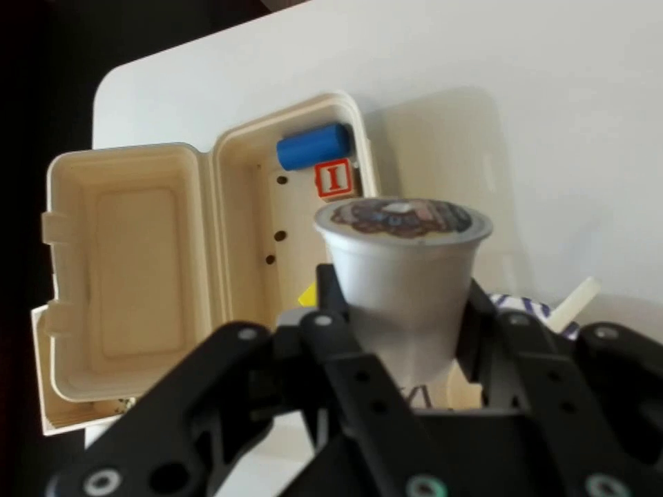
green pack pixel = not in view
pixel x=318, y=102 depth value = 43.9 cm
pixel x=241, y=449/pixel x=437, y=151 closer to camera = pixel x=241, y=449
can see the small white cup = Y
